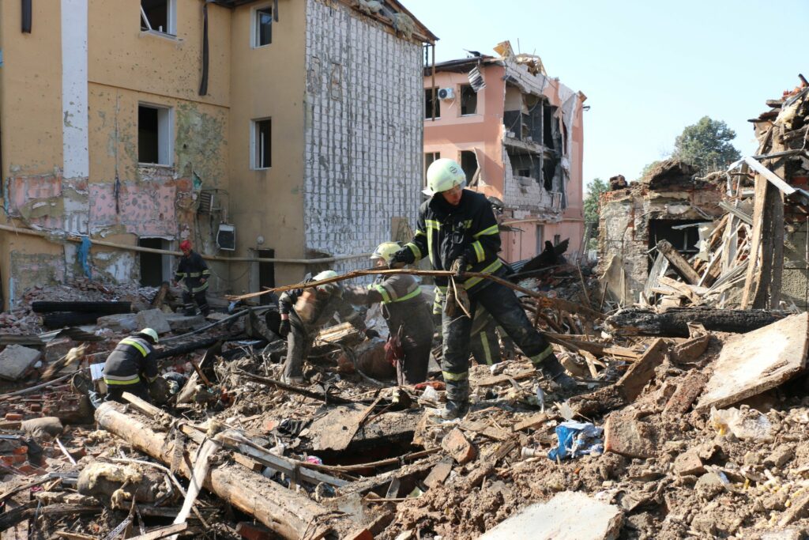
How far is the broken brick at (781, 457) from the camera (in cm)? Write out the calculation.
Edge pixels: (769, 466), (793, 445)
True span ≈ 17.4 cm
Span in pixels = sqrt((793 - 769)^2 + (466 - 445)^2) = 32 px
Focal length ≈ 650 px
Distance = focal length * true span / span in pixels = 650 * 17.4 / 32 = 353.4 cm
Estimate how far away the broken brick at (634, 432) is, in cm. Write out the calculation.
Edge pixels: (604, 435), (657, 435)
True span ≈ 32.9 cm
Span in pixels = 657 - 604 = 53 px
Distance = focal length * true span / span in pixels = 650 * 32.9 / 53 = 403.5 cm
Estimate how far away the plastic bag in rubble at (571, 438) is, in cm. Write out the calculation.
Edge pixels: (547, 452), (602, 452)
True span ≈ 35.3 cm
Span in pixels = 602 - 547 = 55 px
Distance = focal length * true span / span in pixels = 650 * 35.3 / 55 = 417.2 cm
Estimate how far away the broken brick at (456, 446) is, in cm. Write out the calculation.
Edge pixels: (448, 431), (474, 459)
True span ≈ 26.2 cm
Span in pixels = sqrt((474 - 448)^2 + (459 - 431)^2) = 38 px
Distance = focal length * true span / span in pixels = 650 * 26.2 / 38 = 448.2 cm
